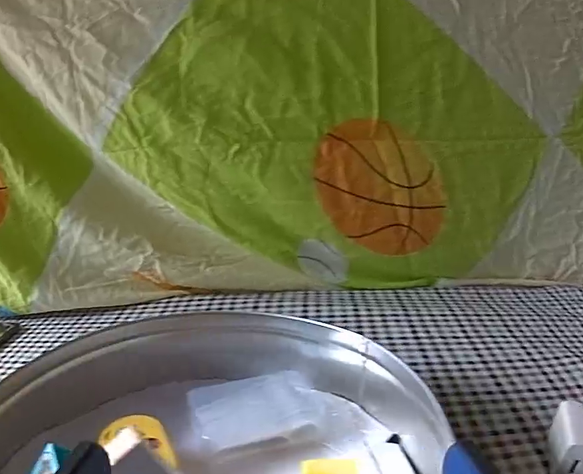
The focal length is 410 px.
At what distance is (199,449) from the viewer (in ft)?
0.744

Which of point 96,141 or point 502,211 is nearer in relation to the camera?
point 96,141

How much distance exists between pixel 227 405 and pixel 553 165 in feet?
1.599

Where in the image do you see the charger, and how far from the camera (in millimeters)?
[573,454], 170 millimeters

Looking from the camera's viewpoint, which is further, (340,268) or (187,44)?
(340,268)

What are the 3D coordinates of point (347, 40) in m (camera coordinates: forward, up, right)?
(0.407, 0.218, 0.061)

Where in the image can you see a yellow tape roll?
(147,434)

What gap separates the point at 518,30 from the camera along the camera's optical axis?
0.409 m

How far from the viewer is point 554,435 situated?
20.2 cm

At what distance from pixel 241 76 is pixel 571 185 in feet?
1.436

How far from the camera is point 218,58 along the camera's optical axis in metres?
0.402

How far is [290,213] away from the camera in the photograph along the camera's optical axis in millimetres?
459

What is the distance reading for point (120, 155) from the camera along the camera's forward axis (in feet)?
1.420

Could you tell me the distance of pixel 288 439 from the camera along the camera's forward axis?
0.225m

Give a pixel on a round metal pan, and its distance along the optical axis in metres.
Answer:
(221, 334), 0.289 metres

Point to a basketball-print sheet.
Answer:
(287, 108)

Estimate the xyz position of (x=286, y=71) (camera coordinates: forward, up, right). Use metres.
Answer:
(0.411, 0.179, -0.003)

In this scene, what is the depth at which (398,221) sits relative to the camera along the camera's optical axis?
464 millimetres

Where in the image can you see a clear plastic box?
[260,417]

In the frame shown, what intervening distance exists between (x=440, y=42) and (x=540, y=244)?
0.290 metres

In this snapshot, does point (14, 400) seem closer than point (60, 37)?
Yes

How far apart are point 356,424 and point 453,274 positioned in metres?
0.311
